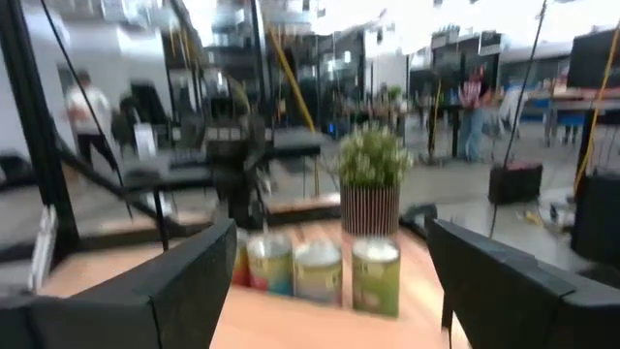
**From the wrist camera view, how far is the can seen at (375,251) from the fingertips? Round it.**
About 13 in.

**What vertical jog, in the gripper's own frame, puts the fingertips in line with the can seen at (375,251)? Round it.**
7 in down.

